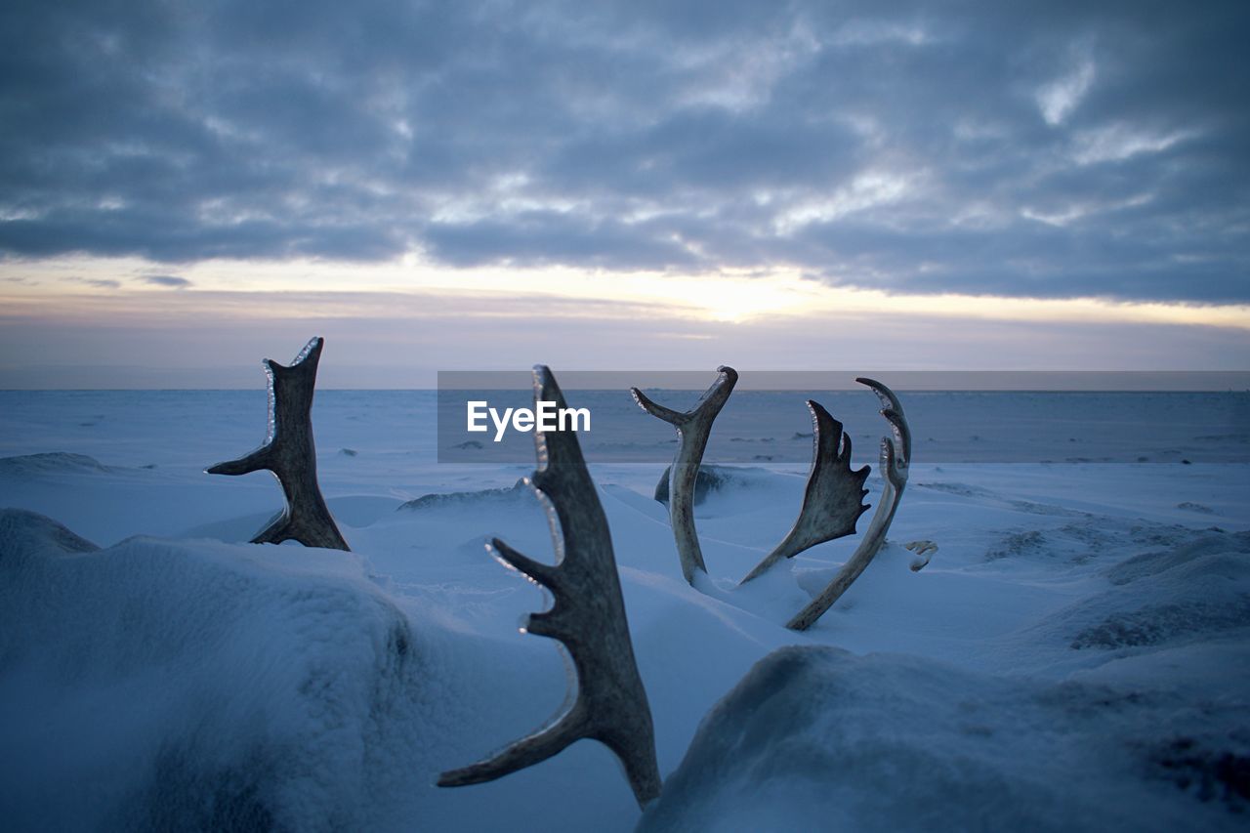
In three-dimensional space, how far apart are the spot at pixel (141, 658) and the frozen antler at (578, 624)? About 592 millimeters
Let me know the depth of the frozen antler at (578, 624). About 1049 millimeters
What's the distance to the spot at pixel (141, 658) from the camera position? About 1135 millimeters
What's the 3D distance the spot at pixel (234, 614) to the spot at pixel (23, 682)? About 283 millimeters
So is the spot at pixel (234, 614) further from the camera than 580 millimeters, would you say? Yes
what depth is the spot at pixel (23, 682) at About 1127 millimeters
